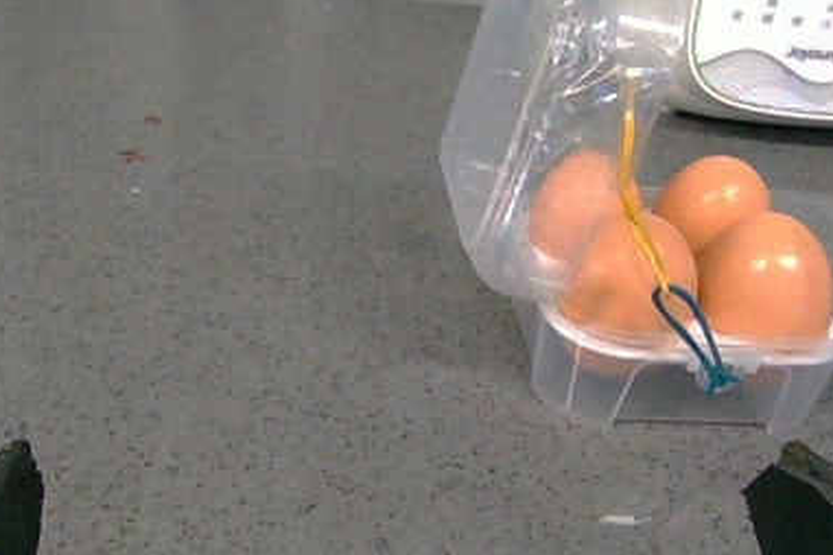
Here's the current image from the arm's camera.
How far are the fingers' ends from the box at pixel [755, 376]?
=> about 0.204 m
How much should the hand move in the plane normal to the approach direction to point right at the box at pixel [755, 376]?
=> right 0.124 m, then down 0.085 m
